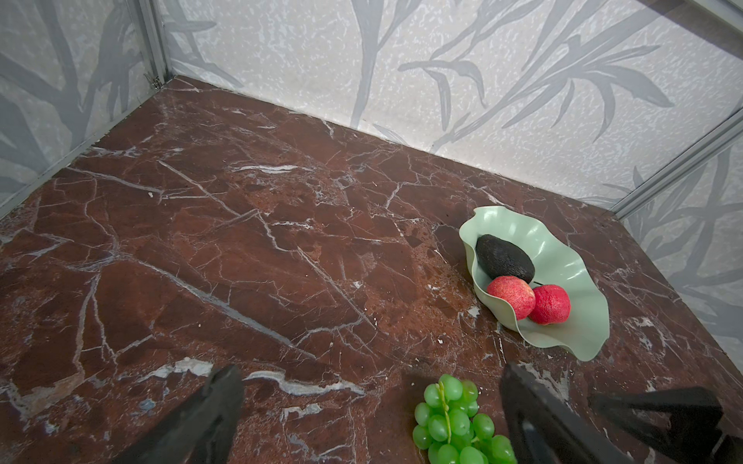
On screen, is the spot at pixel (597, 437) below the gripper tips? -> yes
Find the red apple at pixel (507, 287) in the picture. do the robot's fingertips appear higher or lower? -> lower
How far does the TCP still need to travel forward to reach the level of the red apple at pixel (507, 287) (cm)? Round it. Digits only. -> 22
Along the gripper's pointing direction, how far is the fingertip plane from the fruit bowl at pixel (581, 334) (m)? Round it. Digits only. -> 0.18
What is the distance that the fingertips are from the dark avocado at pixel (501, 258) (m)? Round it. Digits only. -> 0.35
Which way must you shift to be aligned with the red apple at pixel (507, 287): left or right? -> right
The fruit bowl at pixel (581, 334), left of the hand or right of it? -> right
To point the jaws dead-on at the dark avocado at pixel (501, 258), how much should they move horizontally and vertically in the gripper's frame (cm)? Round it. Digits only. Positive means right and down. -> (20, 12)
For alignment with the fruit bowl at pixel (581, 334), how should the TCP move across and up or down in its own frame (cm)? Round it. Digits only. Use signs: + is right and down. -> (28, 18)
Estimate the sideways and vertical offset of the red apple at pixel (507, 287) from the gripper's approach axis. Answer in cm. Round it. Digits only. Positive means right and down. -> (19, 13)
